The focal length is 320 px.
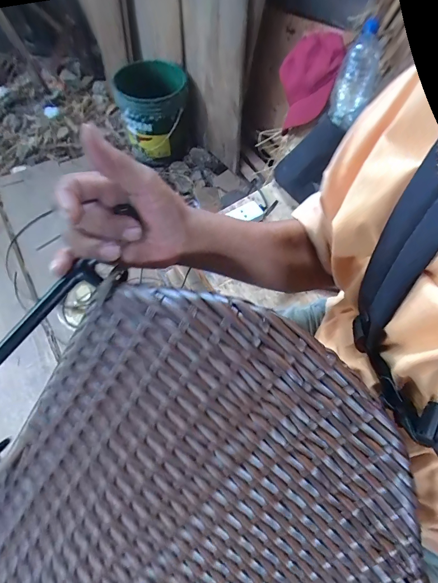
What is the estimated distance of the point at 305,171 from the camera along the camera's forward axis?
27.99 inches

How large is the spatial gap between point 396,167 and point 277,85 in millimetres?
1197

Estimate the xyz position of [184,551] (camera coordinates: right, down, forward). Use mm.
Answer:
(-28, 211, 257)

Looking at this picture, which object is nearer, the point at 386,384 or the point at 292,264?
the point at 386,384

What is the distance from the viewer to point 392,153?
243 mm

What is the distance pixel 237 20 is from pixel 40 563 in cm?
142.4

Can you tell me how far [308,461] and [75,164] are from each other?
154.0 cm

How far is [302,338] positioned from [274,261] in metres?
0.138

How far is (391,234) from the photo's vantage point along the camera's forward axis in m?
0.251

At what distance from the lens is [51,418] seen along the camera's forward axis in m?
0.259

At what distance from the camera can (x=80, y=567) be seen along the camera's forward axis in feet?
0.834

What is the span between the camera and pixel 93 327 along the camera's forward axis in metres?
0.258

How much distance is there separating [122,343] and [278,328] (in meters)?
0.123

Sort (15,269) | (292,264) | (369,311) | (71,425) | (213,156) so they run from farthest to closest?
(213,156) > (15,269) > (292,264) > (369,311) > (71,425)

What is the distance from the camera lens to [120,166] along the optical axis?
0.231 meters

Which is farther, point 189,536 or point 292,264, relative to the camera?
point 292,264

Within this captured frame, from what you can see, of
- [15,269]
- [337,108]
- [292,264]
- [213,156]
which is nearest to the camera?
[292,264]

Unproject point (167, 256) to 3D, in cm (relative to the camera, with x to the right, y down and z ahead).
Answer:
(-4.6, -3.1, 28.3)

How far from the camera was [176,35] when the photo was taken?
174.8cm

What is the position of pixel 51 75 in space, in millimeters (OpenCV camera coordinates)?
(-1018, -1314, 1931)

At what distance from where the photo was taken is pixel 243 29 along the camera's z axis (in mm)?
1105

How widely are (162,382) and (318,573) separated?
20.1cm

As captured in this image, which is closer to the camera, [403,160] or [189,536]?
[403,160]
